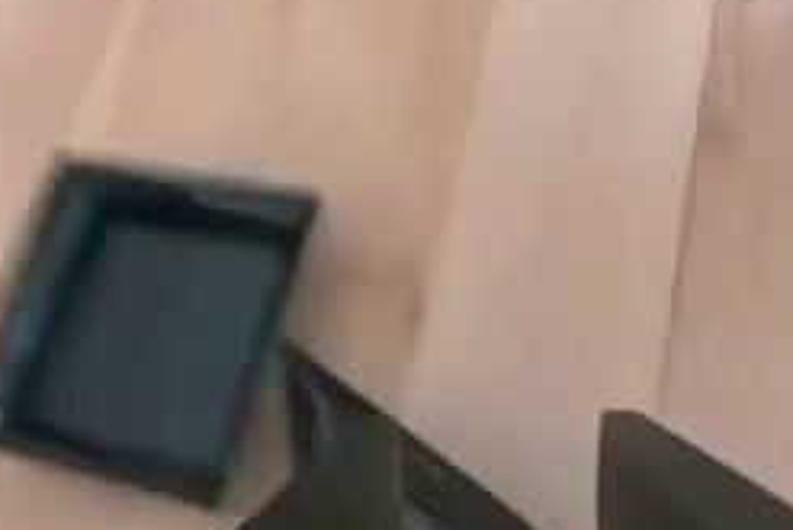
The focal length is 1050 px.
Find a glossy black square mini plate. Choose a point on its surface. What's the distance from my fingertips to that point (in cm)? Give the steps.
Where the fingertips would meet: at (509, 459), depth: about 10.9 cm
Glossy black square mini plate: at (133, 338), depth: about 20.5 cm
Forward = object depth - fingertip depth = 20.5 - 10.9 = 9.6 cm
Right of the fingertips: about -6.4 cm
Down from the fingertips: about -0.7 cm
Total distance = sqrt(forward^2 + right^2 + down^2) = sqrt(9.6^2 + (-6.4)^2 + (-0.7)^2) = 11.6 cm
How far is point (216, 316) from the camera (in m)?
0.202
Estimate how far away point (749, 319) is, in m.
0.185
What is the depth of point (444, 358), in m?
0.196
